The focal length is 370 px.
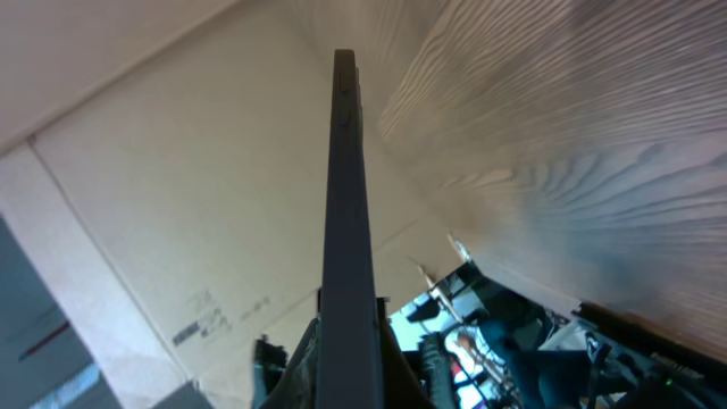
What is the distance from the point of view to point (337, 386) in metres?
0.061

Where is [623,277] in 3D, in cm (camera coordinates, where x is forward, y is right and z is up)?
(34.1, 24.5, -7.0)

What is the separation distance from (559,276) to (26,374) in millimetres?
3081

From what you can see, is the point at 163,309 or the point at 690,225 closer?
the point at 690,225

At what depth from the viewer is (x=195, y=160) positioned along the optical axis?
834 mm

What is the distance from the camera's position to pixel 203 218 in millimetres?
834

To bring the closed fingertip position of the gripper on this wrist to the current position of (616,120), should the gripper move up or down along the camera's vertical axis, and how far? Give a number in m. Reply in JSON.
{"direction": "up", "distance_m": 0.086}

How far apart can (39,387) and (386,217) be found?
2.733 m

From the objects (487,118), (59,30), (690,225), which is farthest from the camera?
(59,30)

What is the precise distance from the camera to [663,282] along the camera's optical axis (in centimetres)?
29.2

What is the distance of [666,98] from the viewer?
0.192 meters

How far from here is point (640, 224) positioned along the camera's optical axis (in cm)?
27.2

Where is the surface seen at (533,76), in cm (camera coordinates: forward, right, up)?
(26.9, 12.7, 9.3)

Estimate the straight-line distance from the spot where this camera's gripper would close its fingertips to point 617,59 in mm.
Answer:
212

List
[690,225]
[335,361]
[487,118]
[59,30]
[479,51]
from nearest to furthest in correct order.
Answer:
1. [335,361]
2. [690,225]
3. [479,51]
4. [487,118]
5. [59,30]

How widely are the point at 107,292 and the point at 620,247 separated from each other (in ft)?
3.127

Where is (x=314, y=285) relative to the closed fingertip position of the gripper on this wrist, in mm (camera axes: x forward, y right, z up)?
(752, -106, -155)

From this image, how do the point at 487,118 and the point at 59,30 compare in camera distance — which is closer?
the point at 487,118

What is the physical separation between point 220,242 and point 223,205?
0.280ft

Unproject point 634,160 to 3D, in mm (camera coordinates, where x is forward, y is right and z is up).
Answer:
(238, 179, 27)

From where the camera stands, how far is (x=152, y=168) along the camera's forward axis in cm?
82.8

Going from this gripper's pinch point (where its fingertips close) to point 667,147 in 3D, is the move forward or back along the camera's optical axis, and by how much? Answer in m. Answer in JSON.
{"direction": "forward", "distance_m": 0.115}

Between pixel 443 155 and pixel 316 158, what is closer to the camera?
pixel 443 155

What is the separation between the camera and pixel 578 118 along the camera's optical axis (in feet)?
0.844

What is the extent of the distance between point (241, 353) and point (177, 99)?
0.597 meters

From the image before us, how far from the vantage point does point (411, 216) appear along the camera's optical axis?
0.861m

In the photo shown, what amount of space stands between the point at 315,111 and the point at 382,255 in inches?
14.37
